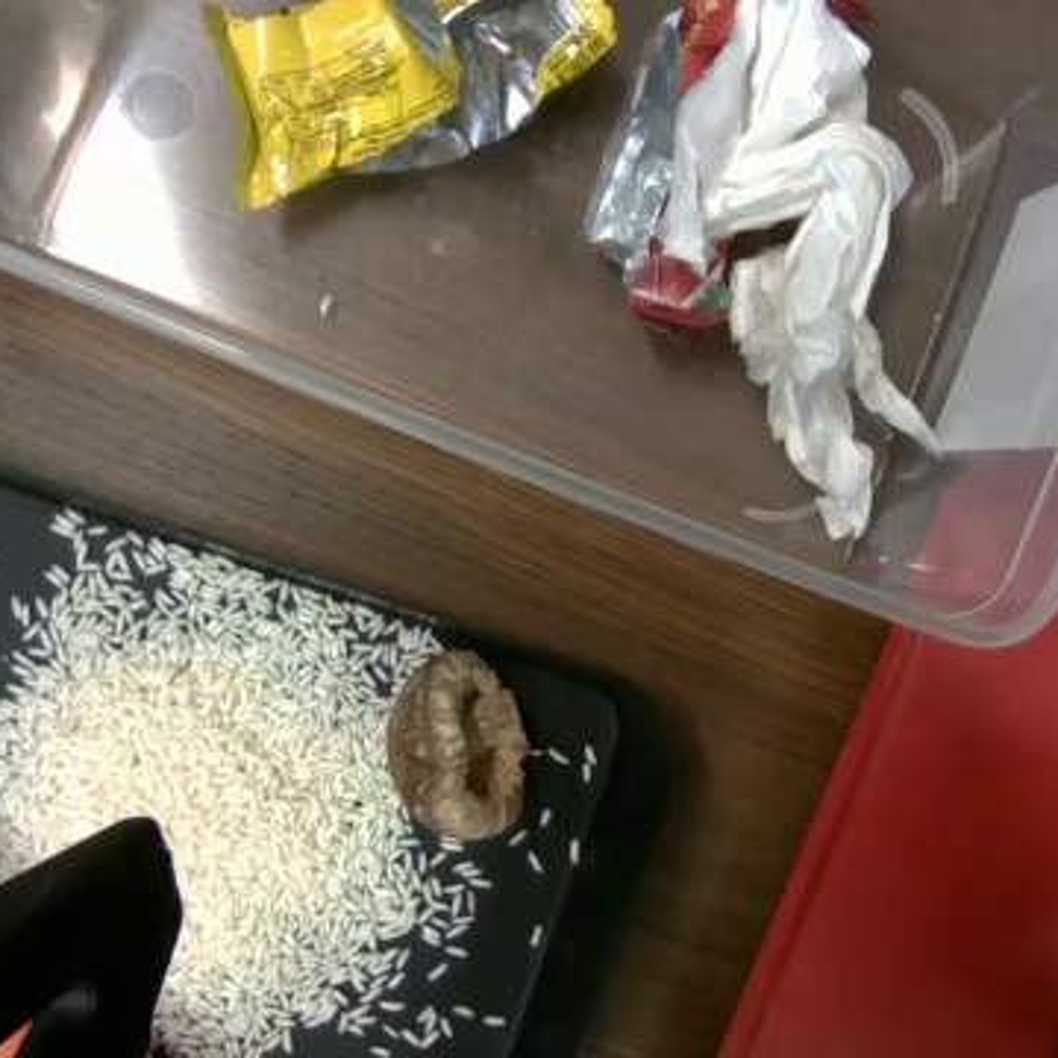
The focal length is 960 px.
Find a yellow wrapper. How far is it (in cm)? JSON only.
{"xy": [339, 69], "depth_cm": 25.0}
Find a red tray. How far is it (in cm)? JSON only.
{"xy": [1018, 745], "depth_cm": 30.7}
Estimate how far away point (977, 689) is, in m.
0.305
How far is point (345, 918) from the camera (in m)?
0.274
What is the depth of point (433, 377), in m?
0.281
